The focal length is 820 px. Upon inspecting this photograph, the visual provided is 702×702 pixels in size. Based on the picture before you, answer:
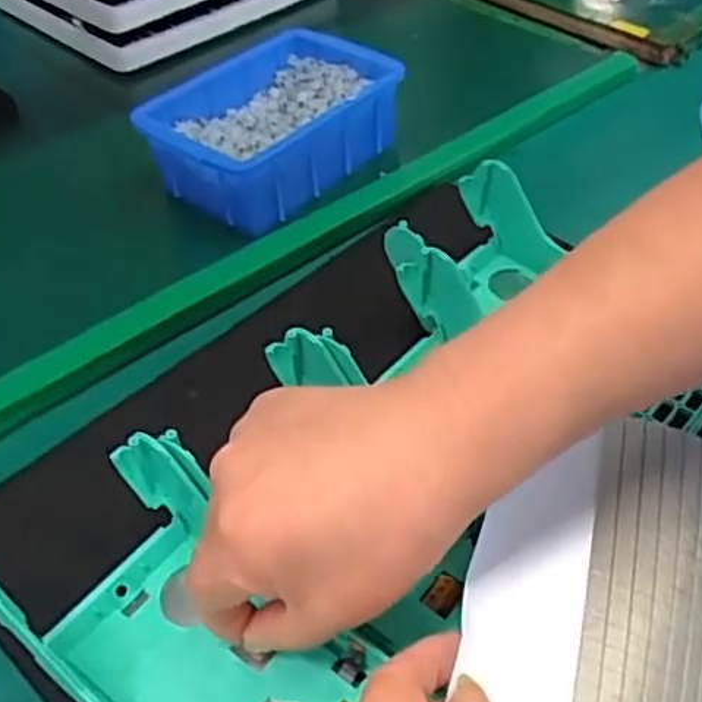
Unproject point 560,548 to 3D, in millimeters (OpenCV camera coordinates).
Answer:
(79, 74, 303)

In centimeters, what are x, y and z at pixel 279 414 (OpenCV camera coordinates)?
(-2.4, 2.1, 27.6)

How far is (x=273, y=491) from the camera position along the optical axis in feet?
0.83

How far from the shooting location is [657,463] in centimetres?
32.8

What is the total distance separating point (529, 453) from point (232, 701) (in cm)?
14.2

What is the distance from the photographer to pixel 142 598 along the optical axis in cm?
32.8

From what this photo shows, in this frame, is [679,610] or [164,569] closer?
[679,610]

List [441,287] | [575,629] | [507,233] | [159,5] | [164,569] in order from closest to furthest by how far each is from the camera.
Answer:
[575,629] → [164,569] → [441,287] → [507,233] → [159,5]

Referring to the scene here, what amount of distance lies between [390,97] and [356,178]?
54 millimetres

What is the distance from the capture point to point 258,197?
18.00 inches

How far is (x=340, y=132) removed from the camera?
47.9 centimetres

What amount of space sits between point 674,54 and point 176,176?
0.40m

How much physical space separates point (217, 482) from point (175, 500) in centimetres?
8.2

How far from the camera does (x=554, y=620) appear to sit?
0.28 m

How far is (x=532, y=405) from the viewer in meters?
0.25

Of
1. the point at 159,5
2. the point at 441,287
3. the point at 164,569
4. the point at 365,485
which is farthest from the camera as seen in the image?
the point at 159,5

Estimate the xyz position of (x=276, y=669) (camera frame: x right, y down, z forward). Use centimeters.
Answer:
(-2.7, 11.7, 30.2)

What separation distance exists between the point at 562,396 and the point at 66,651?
205 mm

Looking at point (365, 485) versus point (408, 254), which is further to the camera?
point (408, 254)

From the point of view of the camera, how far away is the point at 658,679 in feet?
0.92

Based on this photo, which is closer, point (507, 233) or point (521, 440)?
point (521, 440)

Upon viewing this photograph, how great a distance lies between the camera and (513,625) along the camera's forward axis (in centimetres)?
28.1

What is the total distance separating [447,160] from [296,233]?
4.71 inches
